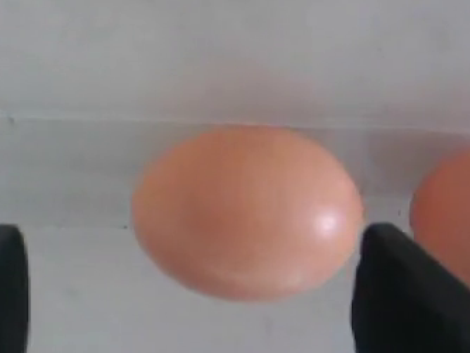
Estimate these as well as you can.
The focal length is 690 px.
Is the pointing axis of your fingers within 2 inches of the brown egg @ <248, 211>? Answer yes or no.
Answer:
yes
